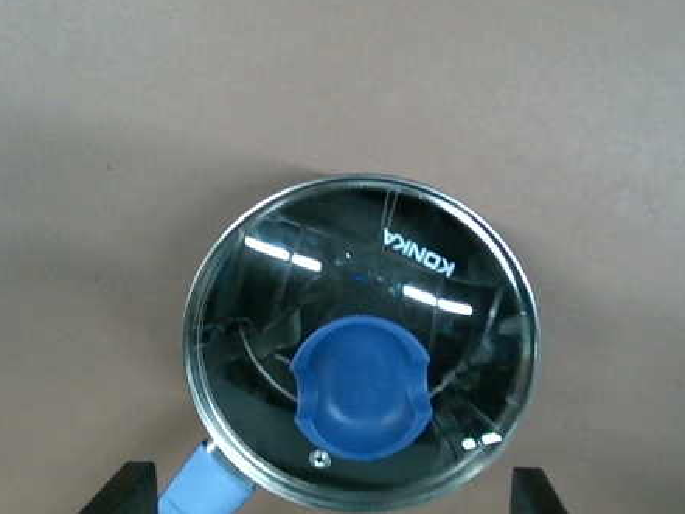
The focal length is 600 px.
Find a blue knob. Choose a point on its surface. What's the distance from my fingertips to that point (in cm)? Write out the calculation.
Where the fingertips would meet: at (335, 501), depth ≈ 16.4 cm
Blue knob: at (359, 368), depth ≈ 24.6 cm
Ahead = object depth − fingertip depth = 24.6 − 16.4 = 8.2 cm
Right of the fingertips ≈ 0.5 cm
Down from the fingertips ≈ -2.4 cm
Straight-line distance = √(ahead² + right² + down²) = √(8.2² + 0.5² + (-2.4)²) = 8.6 cm
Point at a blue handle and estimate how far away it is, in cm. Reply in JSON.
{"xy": [204, 493], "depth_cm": 30.6}
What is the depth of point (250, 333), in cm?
29.6
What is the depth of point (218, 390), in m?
0.294
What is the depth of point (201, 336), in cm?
28.7
